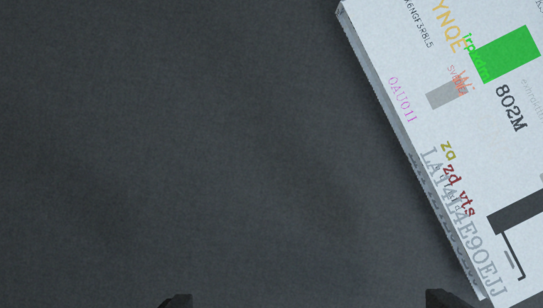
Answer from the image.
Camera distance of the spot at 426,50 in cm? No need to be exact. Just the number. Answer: 14
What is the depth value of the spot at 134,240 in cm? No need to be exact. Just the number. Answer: 16
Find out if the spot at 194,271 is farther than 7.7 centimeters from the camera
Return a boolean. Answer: true
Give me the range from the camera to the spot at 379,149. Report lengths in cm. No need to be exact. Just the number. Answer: 16
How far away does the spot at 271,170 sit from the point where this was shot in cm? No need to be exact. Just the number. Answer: 16
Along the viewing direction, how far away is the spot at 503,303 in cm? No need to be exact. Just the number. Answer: 14
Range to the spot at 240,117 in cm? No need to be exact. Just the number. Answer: 16
